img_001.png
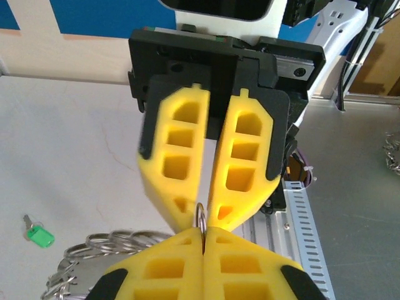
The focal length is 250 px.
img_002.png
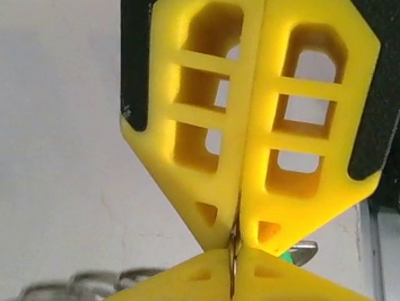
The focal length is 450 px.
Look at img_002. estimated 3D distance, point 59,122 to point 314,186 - 0.518 m
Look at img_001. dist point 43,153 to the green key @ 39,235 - 0.201 m
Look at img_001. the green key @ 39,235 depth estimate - 0.396 m
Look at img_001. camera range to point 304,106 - 0.140 m
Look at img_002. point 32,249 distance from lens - 0.454 m
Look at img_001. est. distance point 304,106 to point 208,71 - 0.063 m
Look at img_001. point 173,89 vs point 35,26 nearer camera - point 173,89
